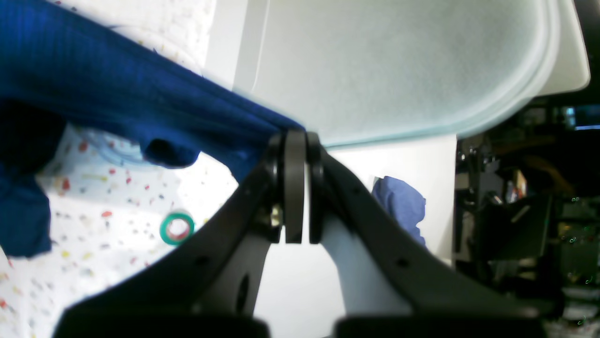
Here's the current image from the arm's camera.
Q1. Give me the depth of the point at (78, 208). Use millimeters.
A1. 363 millimeters or so.

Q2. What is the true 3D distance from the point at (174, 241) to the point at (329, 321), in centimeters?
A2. Looks like 46.0 centimeters.

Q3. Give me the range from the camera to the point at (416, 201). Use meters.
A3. That's 0.867 meters.

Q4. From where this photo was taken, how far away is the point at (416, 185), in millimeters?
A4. Approximately 981 millimeters.

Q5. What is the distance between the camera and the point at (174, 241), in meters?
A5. Around 0.435 meters.

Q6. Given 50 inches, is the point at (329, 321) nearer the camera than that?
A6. Yep

